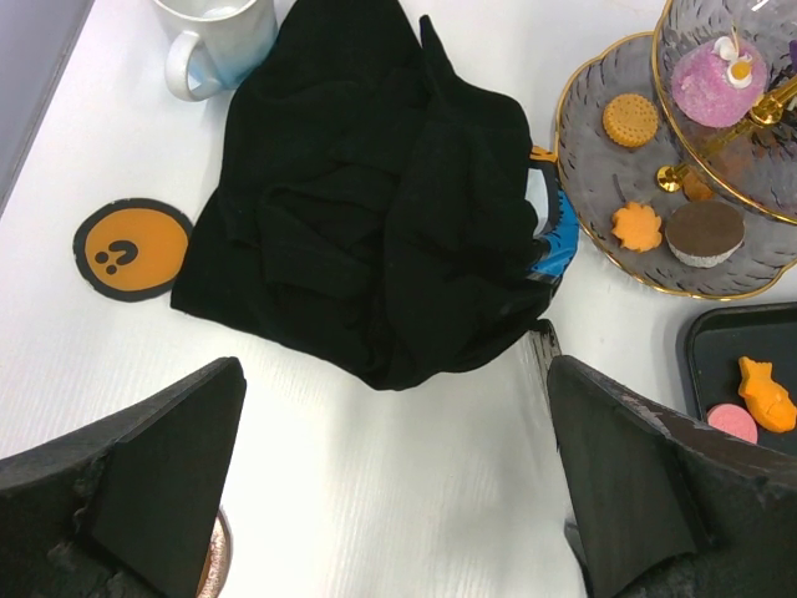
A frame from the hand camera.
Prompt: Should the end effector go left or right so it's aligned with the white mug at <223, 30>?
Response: Should be left.

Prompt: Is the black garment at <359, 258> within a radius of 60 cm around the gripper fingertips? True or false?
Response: true

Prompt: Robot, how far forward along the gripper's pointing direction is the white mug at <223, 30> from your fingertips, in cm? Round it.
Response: 31 cm ahead.

